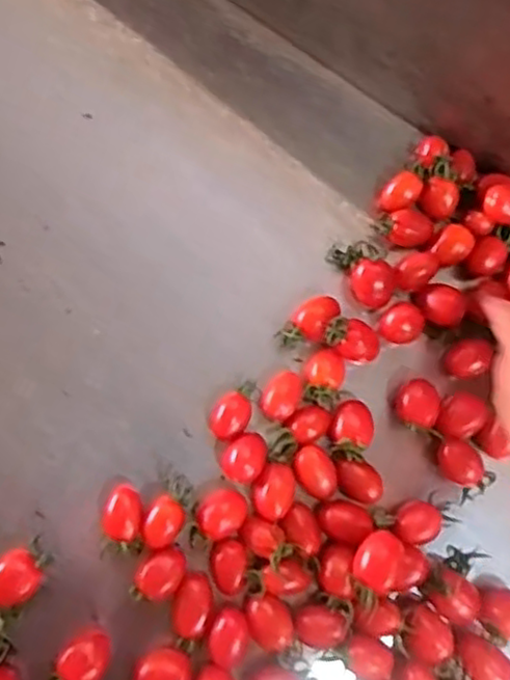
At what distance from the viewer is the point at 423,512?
1.619 ft

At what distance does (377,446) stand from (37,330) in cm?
26.5

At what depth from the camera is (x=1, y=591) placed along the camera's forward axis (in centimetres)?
44.8

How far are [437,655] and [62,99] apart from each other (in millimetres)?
472

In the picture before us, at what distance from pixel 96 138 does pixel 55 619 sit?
1.122 ft

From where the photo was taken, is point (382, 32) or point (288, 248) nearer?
point (382, 32)

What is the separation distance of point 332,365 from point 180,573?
0.564 ft

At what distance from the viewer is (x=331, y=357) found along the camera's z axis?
495 mm

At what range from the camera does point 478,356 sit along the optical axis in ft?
1.644

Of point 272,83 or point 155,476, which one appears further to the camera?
point 272,83

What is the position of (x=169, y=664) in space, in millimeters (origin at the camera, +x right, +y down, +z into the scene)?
(-55, 203, 458)

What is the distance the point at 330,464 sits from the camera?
1.592ft

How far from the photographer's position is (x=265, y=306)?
520 millimetres

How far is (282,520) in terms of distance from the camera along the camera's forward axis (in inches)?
18.68

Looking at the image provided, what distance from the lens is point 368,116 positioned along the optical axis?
54.1 cm

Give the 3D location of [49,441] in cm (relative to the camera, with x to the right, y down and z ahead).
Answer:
(-14.5, 7.0, 48.2)

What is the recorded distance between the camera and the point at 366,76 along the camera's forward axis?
507 mm

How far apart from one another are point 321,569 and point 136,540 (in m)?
0.124

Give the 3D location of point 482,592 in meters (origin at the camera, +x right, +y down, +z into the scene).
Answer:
(0.154, 0.169, 0.500)

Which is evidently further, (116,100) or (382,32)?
(116,100)

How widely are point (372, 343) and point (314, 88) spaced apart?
210mm
